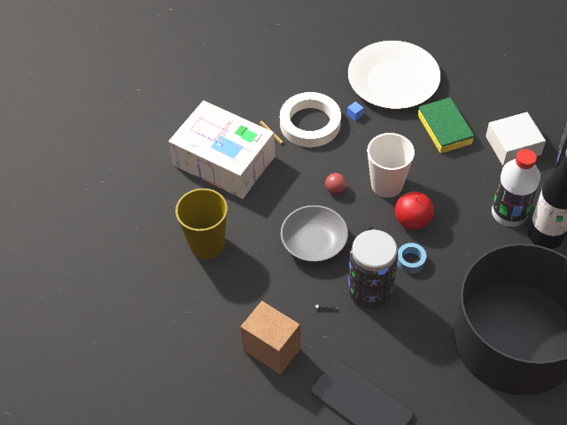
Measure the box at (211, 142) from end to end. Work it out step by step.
True size ≈ 16.3 cm
Edges: (180, 127), (264, 168)
Apparent size = √((264 - 180)² + (168 - 127)²) = 93 px
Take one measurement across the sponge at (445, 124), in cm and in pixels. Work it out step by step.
True size ≈ 6.9 cm
Edges: (430, 134), (461, 115)
Apparent size = √((461 - 430)² + (134 - 115)²) = 36 px
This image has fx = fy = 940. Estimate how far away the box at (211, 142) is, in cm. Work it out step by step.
Depth = focal length · true size / apparent size = 940 · 16.3 / 93 = 164.8 cm
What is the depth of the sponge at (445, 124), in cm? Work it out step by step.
Depth = focal length · true size / apparent size = 940 · 6.9 / 36 = 180.2 cm
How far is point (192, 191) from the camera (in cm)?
152.0
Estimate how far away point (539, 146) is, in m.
1.65
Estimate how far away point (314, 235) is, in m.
1.59
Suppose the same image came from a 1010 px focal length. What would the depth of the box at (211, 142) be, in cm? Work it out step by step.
Depth = focal length · true size / apparent size = 1010 · 16.3 / 93 = 177.0 cm
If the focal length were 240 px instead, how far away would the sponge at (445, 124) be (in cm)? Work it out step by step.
Depth = focal length · true size / apparent size = 240 · 6.9 / 36 = 46.0 cm
